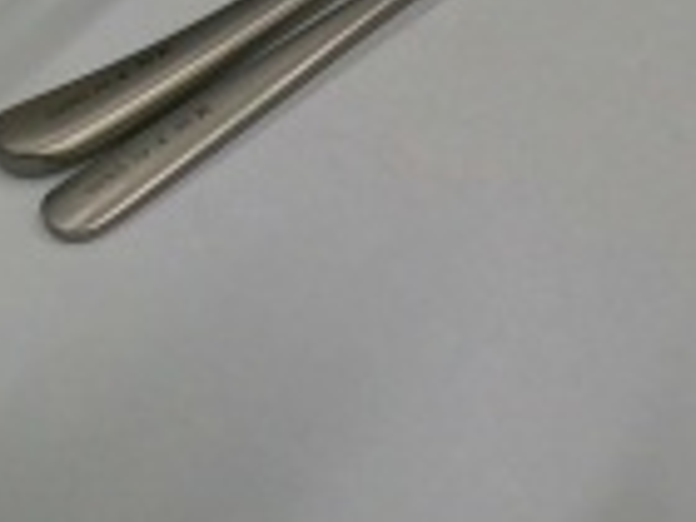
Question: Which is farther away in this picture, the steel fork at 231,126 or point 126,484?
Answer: steel fork at 231,126

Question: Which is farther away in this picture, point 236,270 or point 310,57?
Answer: point 310,57

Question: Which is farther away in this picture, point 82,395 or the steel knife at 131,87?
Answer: steel knife at 131,87

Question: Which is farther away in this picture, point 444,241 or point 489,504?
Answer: point 444,241

